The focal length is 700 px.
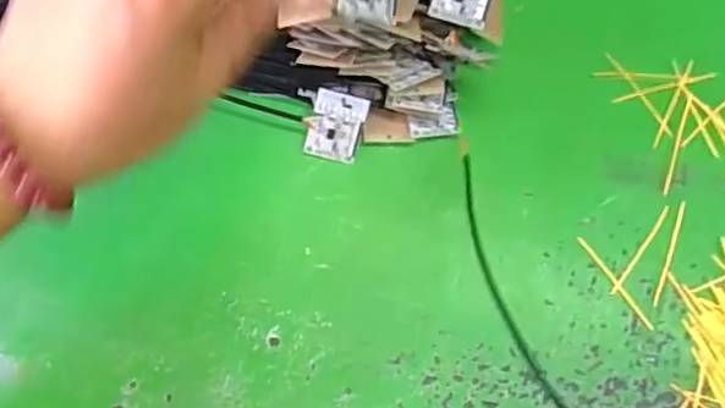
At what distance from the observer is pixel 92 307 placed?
1.025 feet

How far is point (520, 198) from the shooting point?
1.151 ft

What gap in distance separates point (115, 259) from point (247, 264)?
2.45 inches

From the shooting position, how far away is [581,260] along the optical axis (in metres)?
0.346

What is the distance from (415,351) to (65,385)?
6.41 inches

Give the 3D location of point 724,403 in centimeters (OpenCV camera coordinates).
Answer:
(16.0, 9.0, 33.4)

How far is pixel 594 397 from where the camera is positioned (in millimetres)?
329

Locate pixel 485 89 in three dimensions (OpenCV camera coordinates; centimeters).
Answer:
(6.0, -5.7, 36.3)

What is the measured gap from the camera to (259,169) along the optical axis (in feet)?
1.112

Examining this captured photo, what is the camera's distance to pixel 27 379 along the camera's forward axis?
0.305 metres

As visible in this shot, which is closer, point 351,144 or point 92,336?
point 92,336

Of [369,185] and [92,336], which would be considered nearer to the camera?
[92,336]

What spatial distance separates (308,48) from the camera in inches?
13.08

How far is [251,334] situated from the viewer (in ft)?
1.052

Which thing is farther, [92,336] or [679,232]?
[679,232]

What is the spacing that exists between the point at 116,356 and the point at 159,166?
0.299 feet

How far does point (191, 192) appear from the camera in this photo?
328 millimetres

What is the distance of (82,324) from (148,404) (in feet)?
0.160

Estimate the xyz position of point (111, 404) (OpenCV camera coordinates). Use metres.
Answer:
(-0.116, 0.092, 0.306)

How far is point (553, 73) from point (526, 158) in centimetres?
4.8

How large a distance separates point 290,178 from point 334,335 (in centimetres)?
7.9
